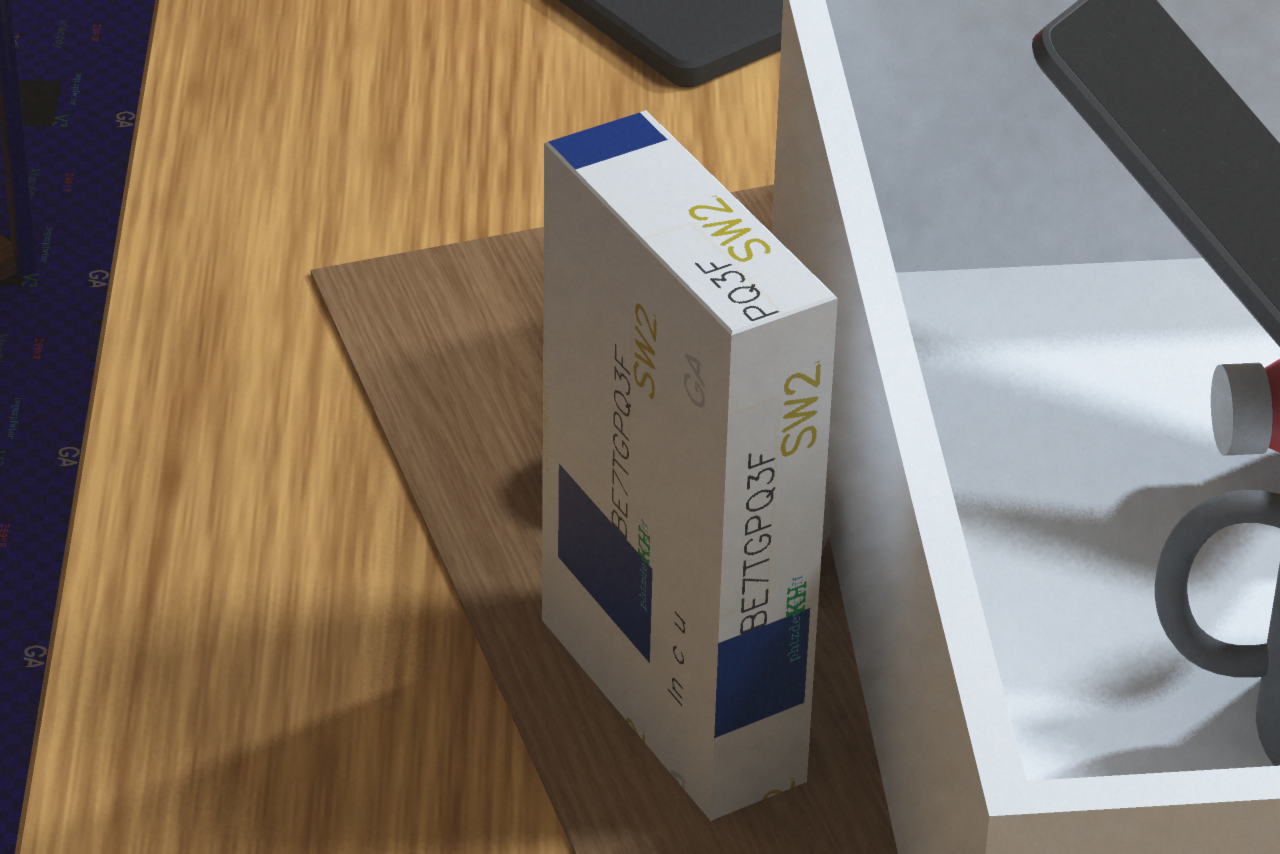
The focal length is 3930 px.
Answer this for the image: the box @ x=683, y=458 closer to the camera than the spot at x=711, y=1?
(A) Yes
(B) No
(A)
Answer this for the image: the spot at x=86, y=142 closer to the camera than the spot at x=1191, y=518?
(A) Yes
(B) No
(B)
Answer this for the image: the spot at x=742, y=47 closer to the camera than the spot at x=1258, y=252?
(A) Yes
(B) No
(B)
